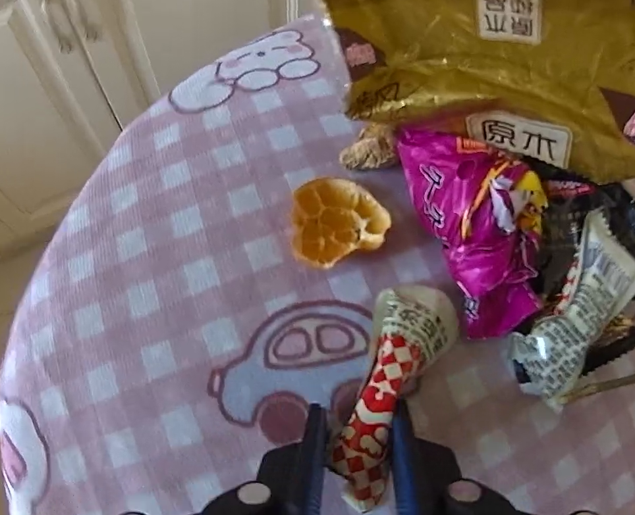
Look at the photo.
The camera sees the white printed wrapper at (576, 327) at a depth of 10.9cm.
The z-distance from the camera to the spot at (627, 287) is 10.9cm.
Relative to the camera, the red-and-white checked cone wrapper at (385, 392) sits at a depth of 10.9cm.
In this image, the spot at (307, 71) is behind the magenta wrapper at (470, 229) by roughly 6.5cm.
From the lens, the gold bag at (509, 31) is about 9.6cm away.
